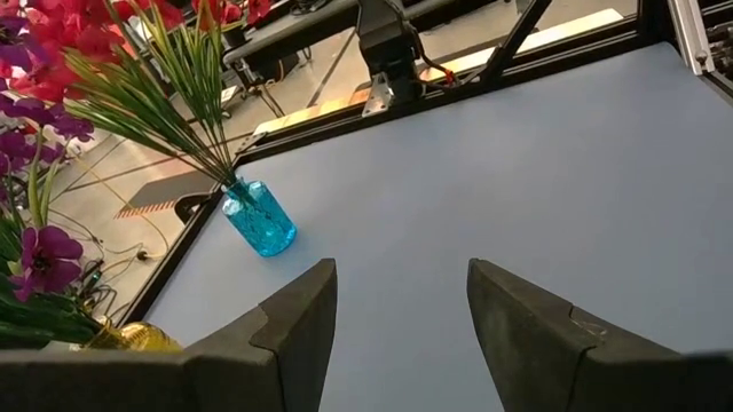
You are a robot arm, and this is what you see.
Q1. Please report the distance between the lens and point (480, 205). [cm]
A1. 41.4

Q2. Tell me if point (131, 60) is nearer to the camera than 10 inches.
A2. No.

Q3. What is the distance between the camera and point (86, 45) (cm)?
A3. 34.1

